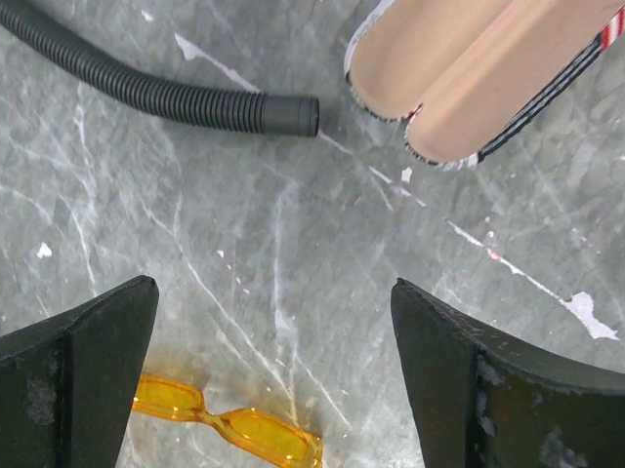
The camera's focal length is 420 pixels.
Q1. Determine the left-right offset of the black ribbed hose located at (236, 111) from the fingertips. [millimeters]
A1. 26 mm to the left

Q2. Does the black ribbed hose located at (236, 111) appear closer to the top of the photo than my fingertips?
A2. yes

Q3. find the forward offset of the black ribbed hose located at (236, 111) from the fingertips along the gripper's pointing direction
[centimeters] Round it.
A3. 13 cm

